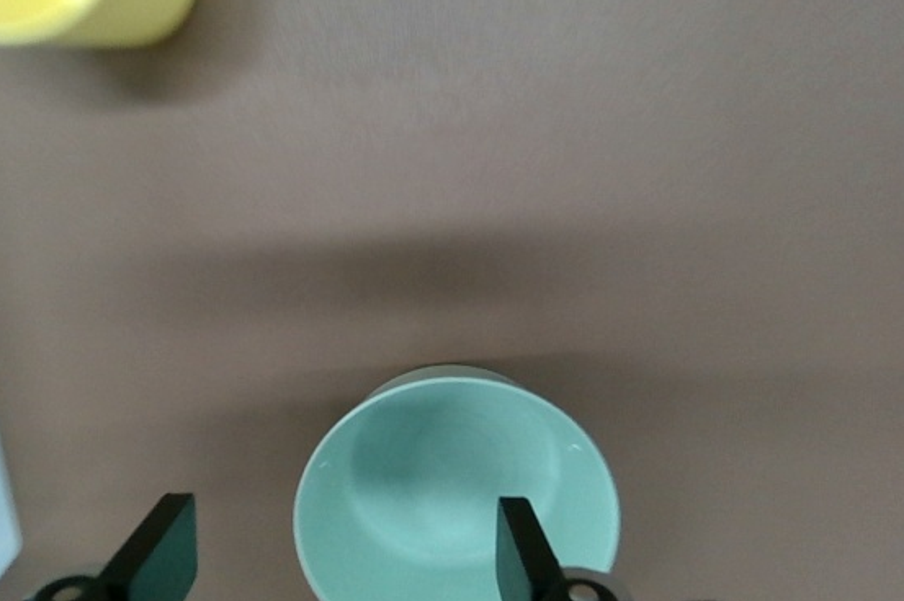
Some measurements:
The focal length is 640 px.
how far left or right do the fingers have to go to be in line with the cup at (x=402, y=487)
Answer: right by 0.7 inches
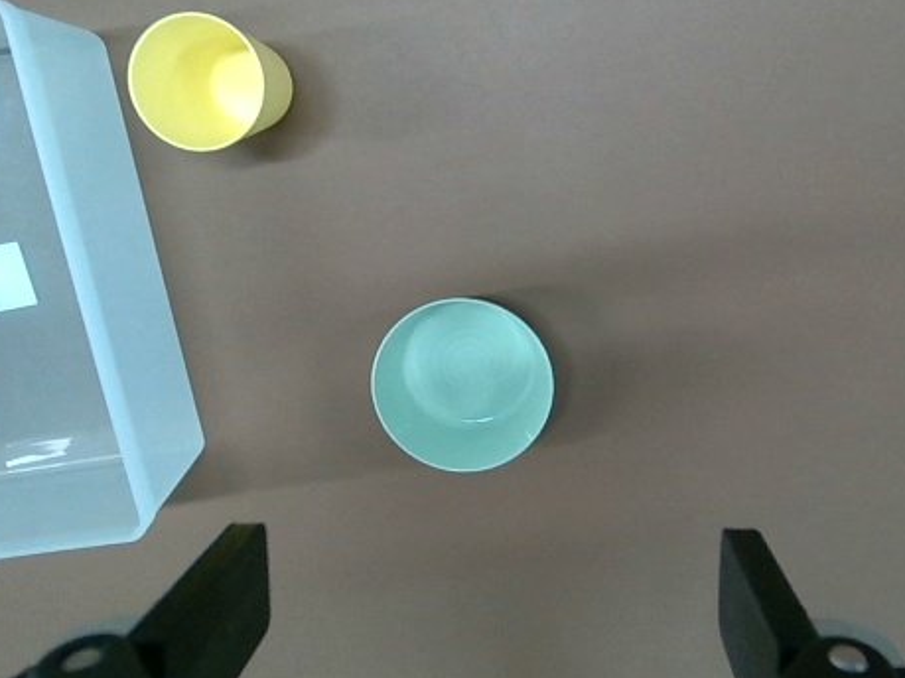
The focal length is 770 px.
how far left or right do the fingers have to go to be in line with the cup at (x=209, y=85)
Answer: left by 8.3 inches
